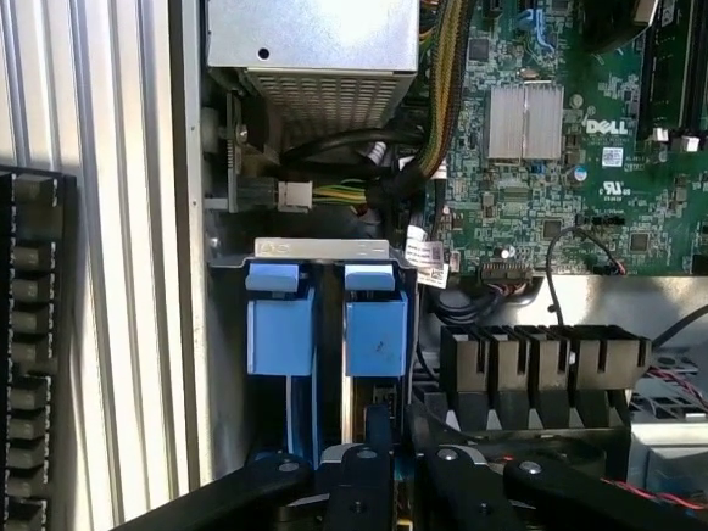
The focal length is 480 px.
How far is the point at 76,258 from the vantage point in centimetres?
31.1

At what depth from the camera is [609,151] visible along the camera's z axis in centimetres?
29.5

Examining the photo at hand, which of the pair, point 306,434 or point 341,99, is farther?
point 306,434

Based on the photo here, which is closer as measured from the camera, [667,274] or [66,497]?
[667,274]

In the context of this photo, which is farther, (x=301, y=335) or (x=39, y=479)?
(x=39, y=479)

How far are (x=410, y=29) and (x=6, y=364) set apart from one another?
0.30m

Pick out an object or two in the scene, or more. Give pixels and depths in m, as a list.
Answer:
- disk [375,328]: 0.164 m
- motherboard [579,132]: 0.293 m

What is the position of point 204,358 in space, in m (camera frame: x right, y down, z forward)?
(-0.046, 0.029, 0.148)

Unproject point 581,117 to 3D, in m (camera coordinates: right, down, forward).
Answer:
(0.140, -0.091, 0.292)

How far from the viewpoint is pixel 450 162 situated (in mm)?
294

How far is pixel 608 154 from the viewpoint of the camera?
295mm

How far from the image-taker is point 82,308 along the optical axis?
31.6 cm

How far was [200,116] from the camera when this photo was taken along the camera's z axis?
141mm

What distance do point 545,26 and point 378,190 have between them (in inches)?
6.27

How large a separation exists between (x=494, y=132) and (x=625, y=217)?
0.10 metres

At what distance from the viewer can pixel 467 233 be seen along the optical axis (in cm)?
30.0

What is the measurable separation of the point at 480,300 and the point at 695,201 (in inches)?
6.02

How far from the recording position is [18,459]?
0.29m
